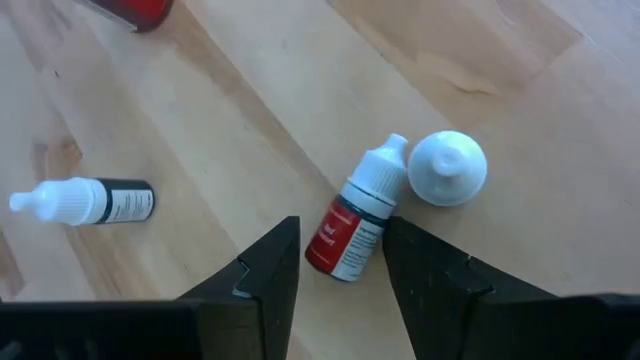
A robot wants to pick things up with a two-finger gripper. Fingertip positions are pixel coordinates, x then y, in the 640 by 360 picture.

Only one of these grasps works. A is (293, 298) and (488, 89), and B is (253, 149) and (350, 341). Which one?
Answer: A

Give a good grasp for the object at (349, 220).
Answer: [[286, 283], [506, 109]]

